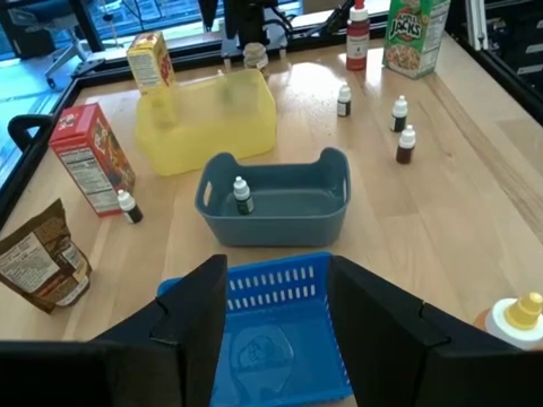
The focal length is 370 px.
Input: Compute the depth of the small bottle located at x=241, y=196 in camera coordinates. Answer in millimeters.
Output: about 410mm
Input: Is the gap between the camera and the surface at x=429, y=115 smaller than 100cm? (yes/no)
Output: yes
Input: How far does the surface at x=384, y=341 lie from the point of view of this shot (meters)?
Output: about 0.073m
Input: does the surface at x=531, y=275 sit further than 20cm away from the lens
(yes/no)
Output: yes
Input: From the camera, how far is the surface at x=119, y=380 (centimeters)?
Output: about 3.5cm
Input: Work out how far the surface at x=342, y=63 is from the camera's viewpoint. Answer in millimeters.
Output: about 656mm
